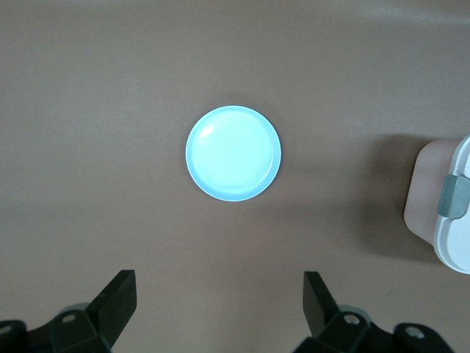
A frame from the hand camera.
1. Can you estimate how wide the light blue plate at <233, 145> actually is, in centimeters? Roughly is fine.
19 centimetres
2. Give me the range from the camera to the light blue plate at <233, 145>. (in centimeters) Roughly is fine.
57 centimetres
